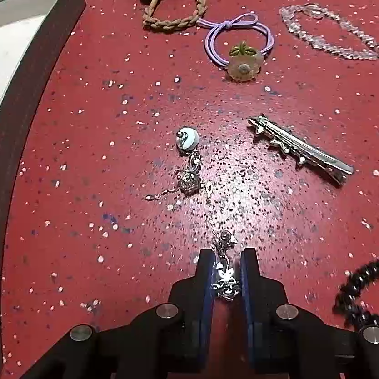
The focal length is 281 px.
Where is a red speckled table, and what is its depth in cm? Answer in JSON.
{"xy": [316, 238], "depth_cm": 13.9}
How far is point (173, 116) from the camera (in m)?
0.155
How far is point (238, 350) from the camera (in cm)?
11.8
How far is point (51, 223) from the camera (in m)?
0.131
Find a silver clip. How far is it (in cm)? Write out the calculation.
Location: (301, 149)
Edge pixels: (248, 123), (345, 179)
Span in the image = √((345 − 248)² + (179 − 123)²) = 112 px
Actual span ≈ 6.3 cm
Distance = focal length × actual span / span in the image = 281 × 6.3 / 112 = 15.8 cm
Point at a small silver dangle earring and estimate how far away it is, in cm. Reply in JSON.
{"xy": [226, 279], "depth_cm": 12.9}
